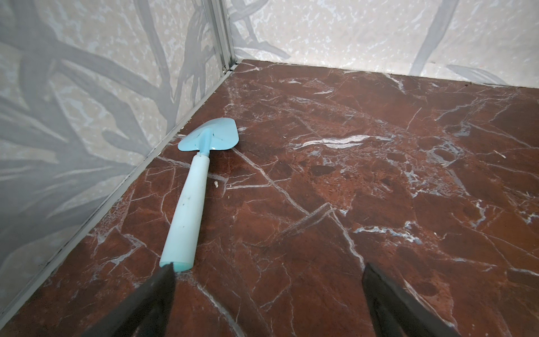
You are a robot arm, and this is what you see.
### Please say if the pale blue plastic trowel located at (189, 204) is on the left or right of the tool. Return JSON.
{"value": "left"}

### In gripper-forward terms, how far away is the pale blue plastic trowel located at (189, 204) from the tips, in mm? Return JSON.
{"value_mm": 78}

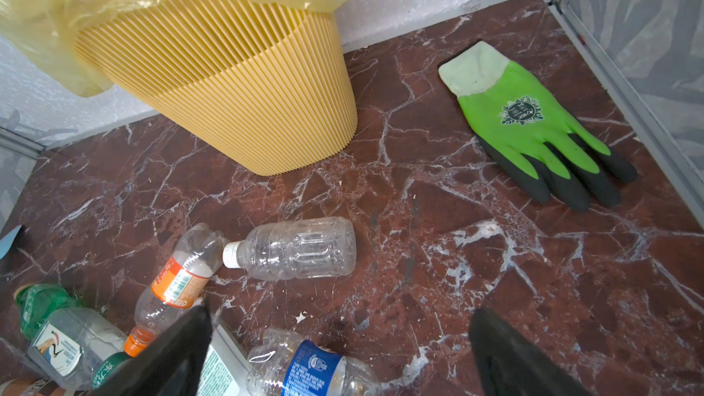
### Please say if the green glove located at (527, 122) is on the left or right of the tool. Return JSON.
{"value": "right"}

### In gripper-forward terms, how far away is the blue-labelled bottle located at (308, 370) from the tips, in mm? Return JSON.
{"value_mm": 76}

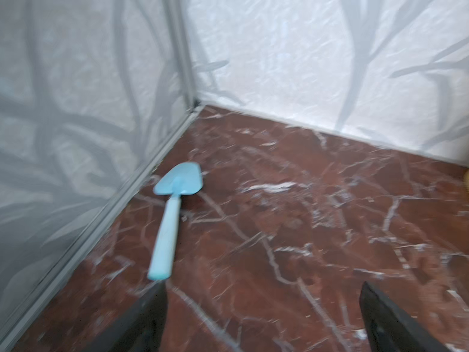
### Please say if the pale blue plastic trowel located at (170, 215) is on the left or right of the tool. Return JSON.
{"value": "left"}

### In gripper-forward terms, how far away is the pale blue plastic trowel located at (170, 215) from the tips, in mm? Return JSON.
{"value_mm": 178}

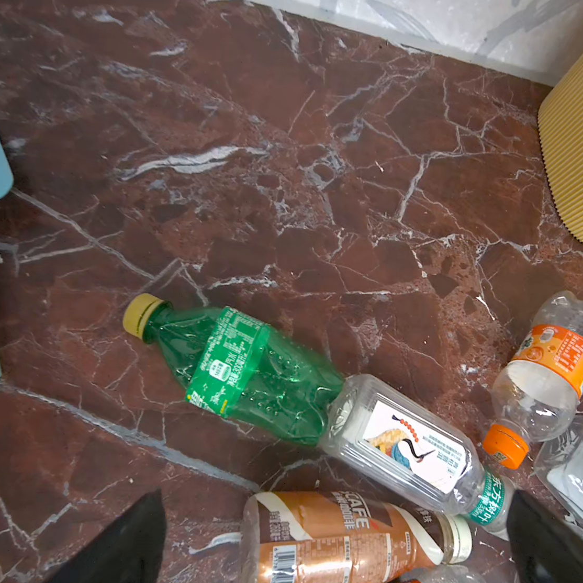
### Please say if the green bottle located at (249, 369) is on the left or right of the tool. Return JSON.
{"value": "left"}

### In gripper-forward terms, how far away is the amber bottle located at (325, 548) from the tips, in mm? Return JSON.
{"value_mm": 68}

